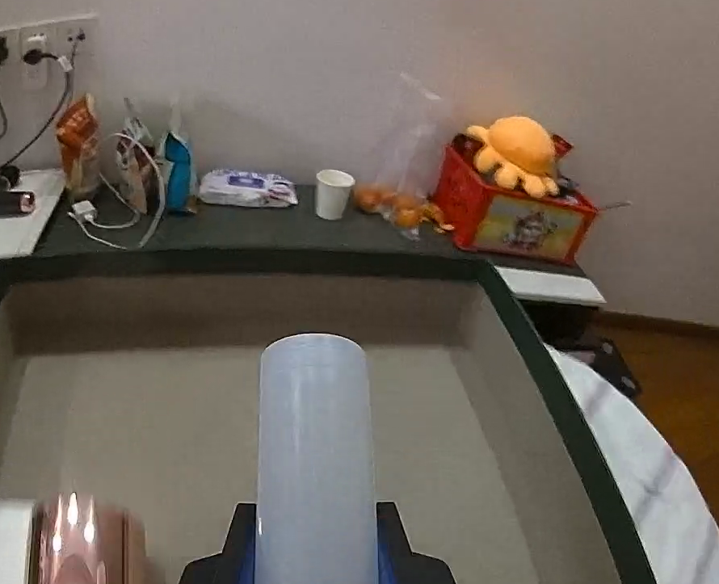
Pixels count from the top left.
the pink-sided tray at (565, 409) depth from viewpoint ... 0.221 metres
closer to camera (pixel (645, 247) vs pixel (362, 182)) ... Pixel (362, 182)
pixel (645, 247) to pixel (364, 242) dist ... 1.074 metres
